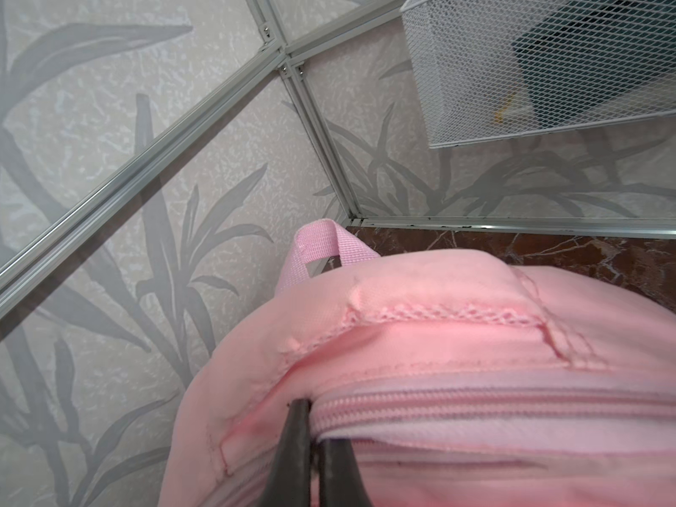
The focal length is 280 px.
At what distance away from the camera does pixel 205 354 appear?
0.48 metres

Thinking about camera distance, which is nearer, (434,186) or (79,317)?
(79,317)

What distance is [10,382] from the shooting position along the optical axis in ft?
0.94

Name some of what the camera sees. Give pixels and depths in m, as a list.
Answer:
- zipper (482, 407): 0.078 m

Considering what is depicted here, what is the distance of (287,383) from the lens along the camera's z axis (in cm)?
9.4

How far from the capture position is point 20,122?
0.916ft

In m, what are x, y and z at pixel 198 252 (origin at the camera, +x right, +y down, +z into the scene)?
(-0.233, -0.002, 0.455)

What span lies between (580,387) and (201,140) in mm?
506

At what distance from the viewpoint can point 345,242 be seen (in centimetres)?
17.4

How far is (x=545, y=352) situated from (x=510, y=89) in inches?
16.32

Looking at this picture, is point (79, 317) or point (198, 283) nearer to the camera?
point (79, 317)

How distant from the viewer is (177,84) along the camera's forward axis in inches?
16.02

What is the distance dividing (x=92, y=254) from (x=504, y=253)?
622 millimetres

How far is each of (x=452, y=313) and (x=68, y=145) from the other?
0.44m

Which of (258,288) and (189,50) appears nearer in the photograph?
(189,50)

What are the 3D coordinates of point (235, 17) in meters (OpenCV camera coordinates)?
(-0.176, -0.377, 0.471)

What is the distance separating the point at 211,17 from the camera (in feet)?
1.44

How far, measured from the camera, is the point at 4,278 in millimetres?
255
